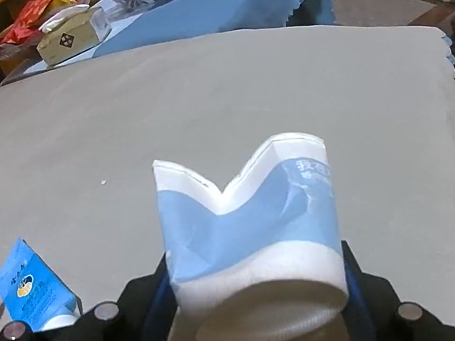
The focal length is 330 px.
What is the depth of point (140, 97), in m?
0.303
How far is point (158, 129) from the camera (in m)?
0.257
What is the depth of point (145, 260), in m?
0.176
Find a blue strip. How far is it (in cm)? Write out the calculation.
Location: (291, 206)
Opposite edges: (163, 235), (334, 202)
Apparent size = sqrt((334 - 163)^2 + (235 - 202)^2) = 174 px
Actual size: about 5.7 cm
Distance = focal length * actual size / apparent size = 330 * 5.7 / 174 = 10.8 cm
